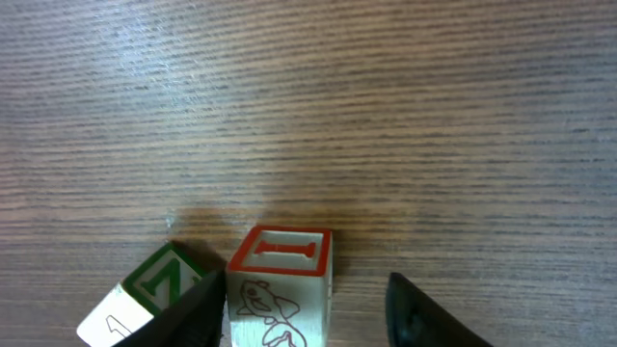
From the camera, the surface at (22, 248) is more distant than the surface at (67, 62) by 2.7 cm.
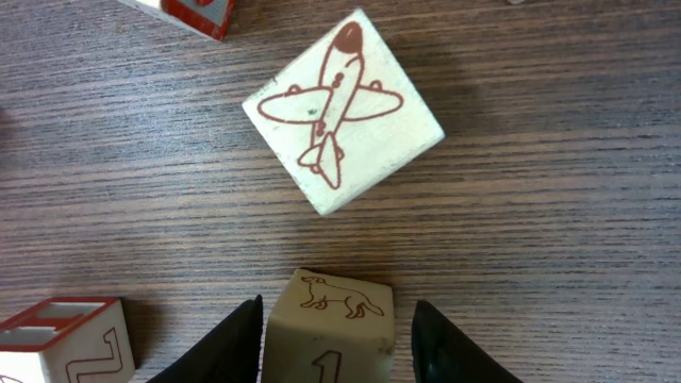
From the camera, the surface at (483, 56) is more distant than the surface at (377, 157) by 2.3 cm.
